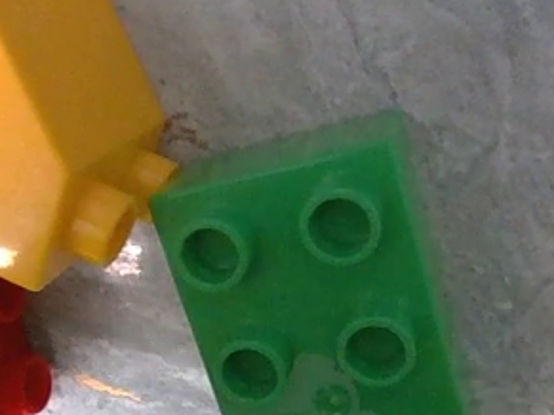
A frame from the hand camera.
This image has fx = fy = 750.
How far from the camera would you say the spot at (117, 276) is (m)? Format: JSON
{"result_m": 0.119}
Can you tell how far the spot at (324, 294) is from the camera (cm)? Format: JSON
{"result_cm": 9.2}
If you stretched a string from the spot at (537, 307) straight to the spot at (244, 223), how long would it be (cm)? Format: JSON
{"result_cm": 4.6}
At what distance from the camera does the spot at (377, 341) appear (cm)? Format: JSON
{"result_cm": 9.3}
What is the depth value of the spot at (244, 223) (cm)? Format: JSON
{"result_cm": 9.0}
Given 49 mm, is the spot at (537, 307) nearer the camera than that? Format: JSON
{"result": false}
